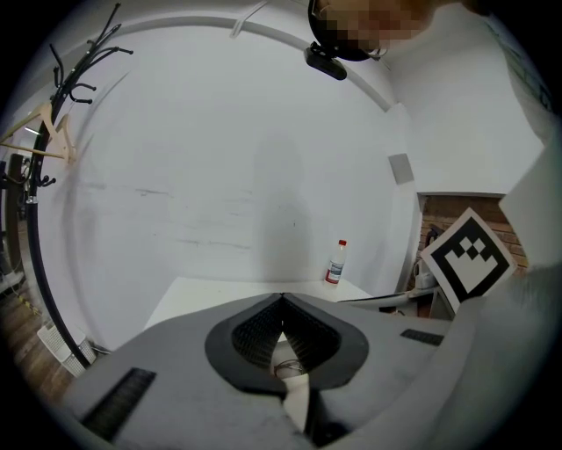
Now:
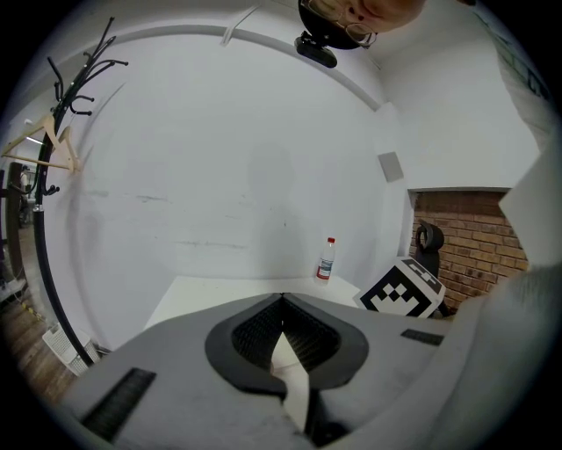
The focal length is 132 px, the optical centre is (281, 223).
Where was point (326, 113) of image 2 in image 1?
[338, 111]
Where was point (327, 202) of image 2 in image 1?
[338, 202]
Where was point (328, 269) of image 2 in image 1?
[338, 273]
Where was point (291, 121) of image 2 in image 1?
[302, 116]
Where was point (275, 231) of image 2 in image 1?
[283, 231]
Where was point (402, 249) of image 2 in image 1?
[410, 253]
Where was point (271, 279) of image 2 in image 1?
[277, 282]
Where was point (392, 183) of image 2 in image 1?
[402, 185]
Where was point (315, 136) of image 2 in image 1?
[327, 133]
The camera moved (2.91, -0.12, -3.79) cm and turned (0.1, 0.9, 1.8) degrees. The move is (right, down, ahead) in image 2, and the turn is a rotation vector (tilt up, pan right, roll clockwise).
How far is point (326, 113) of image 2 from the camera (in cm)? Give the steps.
In image 1: (338, 111)
Lens distortion: too large to triangulate
Depth ≈ 64.8 cm
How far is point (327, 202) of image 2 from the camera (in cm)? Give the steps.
In image 1: (338, 202)
Lens distortion: small
Corrected for the turn = (338, 202) rotated by (-0.1, -0.9, -1.8) degrees = (335, 201)
Disparity in x = 335 − 327 = 8 px, too small to triangulate
Depth ≈ 69.0 cm
